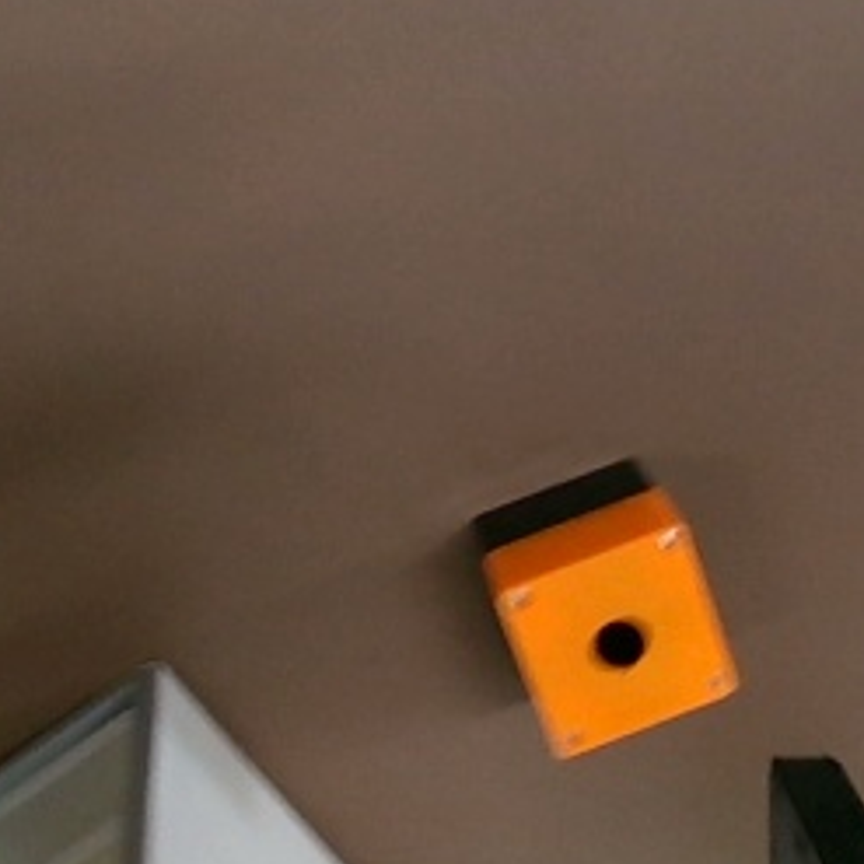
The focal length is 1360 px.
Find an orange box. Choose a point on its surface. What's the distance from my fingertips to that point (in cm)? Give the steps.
Where the fingertips would meet: pixel (373, 785), depth ≈ 16.4 cm
Orange box: pixel (599, 585), depth ≈ 49.7 cm
Forward = object depth - fingertip depth = 49.7 - 16.4 = 33.3 cm
Right of the fingertips ≈ 6.1 cm
Down from the fingertips ≈ 4.8 cm
Total distance = √(forward² + right² + down²) = √(33.3² + 6.1² + 4.8²) = 34.2 cm
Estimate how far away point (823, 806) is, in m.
0.133
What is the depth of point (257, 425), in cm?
52.7
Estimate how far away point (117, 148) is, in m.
0.489
